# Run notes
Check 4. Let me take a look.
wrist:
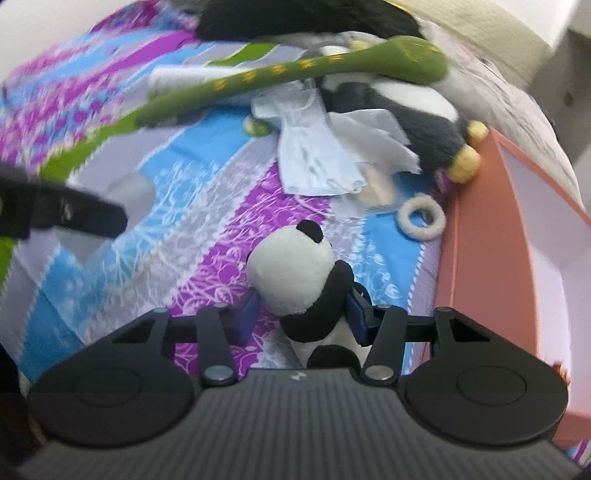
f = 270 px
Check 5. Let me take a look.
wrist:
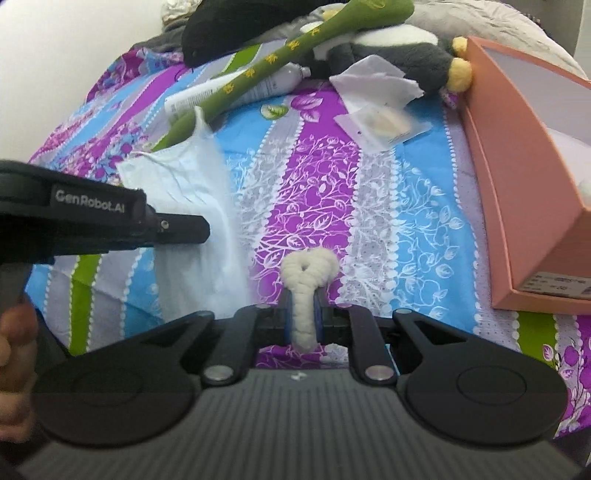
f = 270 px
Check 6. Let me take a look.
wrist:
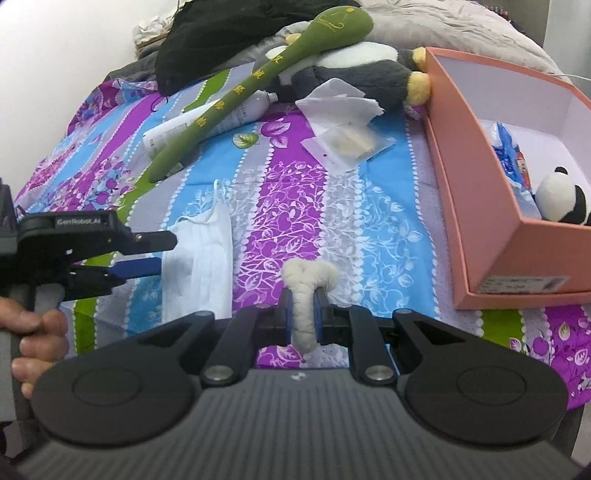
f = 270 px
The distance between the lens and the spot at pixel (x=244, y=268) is 27 cm.
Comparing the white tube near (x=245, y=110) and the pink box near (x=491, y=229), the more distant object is the white tube.
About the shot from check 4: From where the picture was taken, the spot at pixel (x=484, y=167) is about 26 cm away.
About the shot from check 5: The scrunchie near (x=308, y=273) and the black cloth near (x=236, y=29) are 63 cm apart.
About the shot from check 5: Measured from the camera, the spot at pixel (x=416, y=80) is 29 cm away.
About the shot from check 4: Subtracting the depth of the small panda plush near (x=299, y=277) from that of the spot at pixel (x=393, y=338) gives -6 cm.
